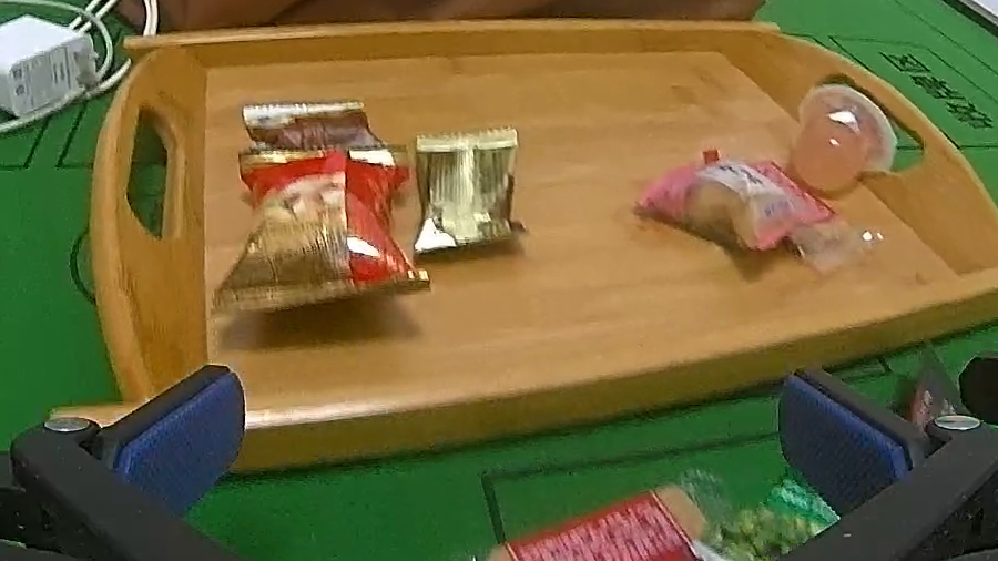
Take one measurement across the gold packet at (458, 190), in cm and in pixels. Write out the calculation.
Physical span ~ 3.5 cm
Endpoints: (419, 192), (512, 189)
Span in the image = sqrt((512 - 419)**2 + (192 - 189)**2) = 93 px
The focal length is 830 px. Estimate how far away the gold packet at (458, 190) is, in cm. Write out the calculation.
Distance from the camera = focal length * physical span / span in the image = 830 * 3.5 / 93 = 31.2 cm
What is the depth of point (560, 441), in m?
0.245
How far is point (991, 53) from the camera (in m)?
0.628
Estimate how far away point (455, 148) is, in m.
0.336
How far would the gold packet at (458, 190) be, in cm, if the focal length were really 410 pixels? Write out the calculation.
Distance from the camera = focal length * physical span / span in the image = 410 * 3.5 / 93 = 15.4 cm
